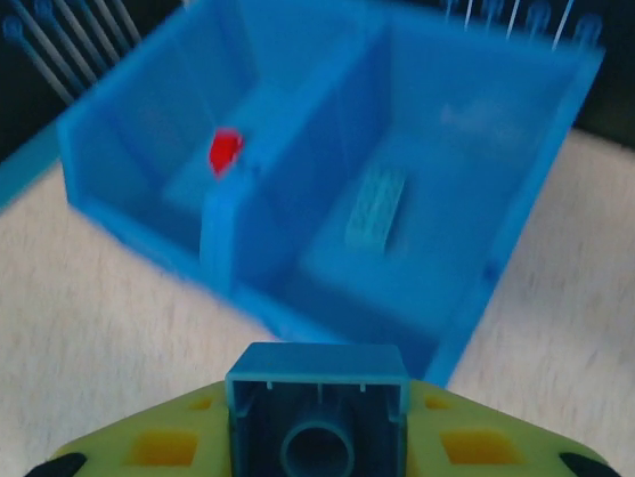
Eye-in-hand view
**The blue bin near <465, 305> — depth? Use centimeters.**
Around 20.8 centimeters.

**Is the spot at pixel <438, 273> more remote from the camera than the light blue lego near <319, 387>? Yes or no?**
Yes

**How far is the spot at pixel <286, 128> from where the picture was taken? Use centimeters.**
The spot at pixel <286, 128> sits about 27.7 centimeters away.

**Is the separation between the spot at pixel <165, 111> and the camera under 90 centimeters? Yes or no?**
Yes

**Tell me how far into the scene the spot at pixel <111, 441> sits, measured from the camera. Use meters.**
The depth is 0.066 meters.

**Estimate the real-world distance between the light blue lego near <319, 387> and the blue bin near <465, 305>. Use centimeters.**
About 14.7 centimeters.

